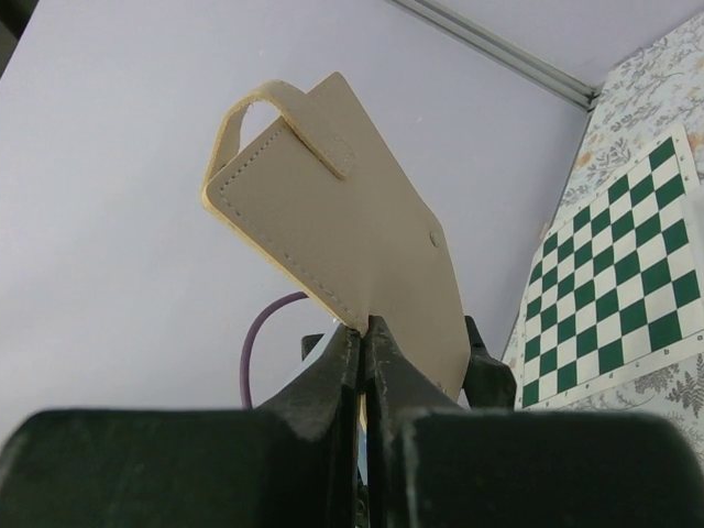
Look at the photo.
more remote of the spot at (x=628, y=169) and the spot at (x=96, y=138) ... The spot at (x=96, y=138)
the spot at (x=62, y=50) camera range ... 78.4 cm
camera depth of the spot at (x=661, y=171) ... 59.6 cm
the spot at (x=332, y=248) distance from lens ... 14.1 cm
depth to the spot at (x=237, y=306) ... 80.3 cm
